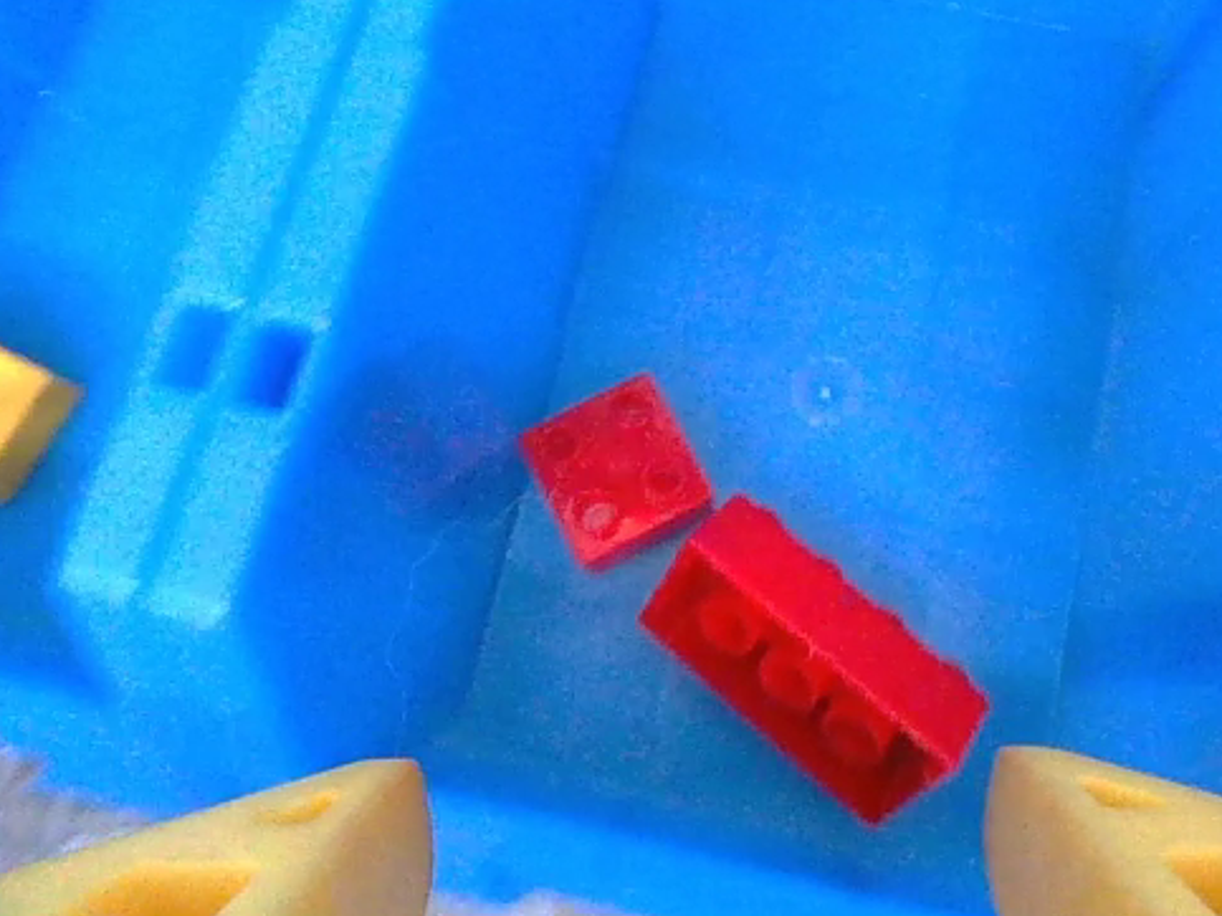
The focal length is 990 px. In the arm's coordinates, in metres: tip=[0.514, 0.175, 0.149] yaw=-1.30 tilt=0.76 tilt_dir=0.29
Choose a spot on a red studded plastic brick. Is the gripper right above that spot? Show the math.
Red studded plastic brick: at (823, 669)
Going straight down, the gripper lands at: (724, 776)
Offset right in the image ≈ 0.020 m
Offset up in the image ≈ 0.019 m
Image right, in the arm's axes = (cos(yaw), sin(yaw)) = (cos(-1.30), sin(-1.30)) = (0.267, -0.964)
Image up, in the arm's axes = (-sin(yaw), cos(yaw)) = (0.964, 0.267)
Move = offset right × image right + offset up × image up = 0.020 × (0.267, -0.964) + 0.019 × (0.964, 0.267) = (0.024, -0.014) m
Goal = tip + move = (0.514, 0.175) + (0.024, -0.014) = (0.538, 0.161) m
Length of the move = √(0.024² + (-0.014)²) = 0.028 m
Lined up (within 0.02 m)? 0.028 ≥ 0.02, so no
